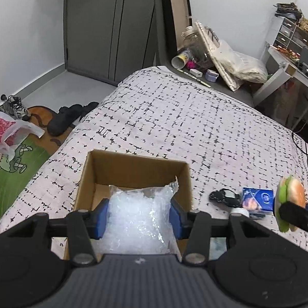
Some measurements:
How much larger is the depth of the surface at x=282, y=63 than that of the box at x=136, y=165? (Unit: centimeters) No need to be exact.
23 cm.
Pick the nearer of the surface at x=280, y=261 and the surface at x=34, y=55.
The surface at x=280, y=261.
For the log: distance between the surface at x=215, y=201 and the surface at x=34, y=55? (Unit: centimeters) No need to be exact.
141 cm.
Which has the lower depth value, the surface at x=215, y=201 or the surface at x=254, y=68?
The surface at x=215, y=201.
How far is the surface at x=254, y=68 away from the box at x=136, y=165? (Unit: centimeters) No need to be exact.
76 cm.
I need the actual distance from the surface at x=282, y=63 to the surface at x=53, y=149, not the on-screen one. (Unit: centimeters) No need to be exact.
110 cm.
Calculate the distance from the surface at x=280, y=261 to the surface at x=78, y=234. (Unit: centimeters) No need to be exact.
8 cm.
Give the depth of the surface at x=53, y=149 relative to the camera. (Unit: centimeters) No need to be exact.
89 cm.
